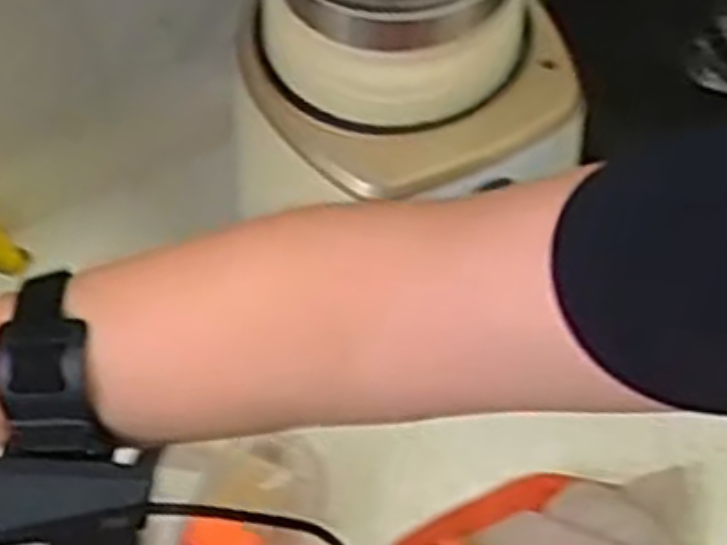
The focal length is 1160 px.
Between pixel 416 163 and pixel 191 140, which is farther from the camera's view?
pixel 191 140

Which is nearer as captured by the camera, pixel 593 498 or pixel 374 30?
pixel 374 30

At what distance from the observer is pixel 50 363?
434 millimetres

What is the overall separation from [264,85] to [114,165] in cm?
23.3

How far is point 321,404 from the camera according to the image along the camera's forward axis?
1.493 feet

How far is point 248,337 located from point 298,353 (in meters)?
0.020

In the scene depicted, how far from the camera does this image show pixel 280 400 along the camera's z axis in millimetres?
453

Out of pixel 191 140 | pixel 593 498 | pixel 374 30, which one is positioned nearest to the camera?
pixel 374 30

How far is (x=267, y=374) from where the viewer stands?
44.5cm

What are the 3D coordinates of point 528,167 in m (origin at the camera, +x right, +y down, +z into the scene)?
(0.092, -0.059, 0.686)

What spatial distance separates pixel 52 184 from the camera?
2.864ft

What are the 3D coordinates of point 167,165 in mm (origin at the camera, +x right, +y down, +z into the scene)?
(-153, -83, 895)

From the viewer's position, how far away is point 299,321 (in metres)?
0.431

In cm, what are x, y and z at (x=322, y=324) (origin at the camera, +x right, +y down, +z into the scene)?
(-1.6, 2.0, 43.0)

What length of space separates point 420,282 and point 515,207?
41 mm

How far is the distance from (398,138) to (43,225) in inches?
13.58

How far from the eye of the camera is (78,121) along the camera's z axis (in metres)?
0.847

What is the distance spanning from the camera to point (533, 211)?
39.3 cm

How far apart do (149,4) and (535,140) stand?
0.283m

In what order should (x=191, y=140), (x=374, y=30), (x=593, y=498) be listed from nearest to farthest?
(x=374, y=30) < (x=593, y=498) < (x=191, y=140)

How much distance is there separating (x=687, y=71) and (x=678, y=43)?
1.24 inches

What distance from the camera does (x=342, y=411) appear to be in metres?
0.458
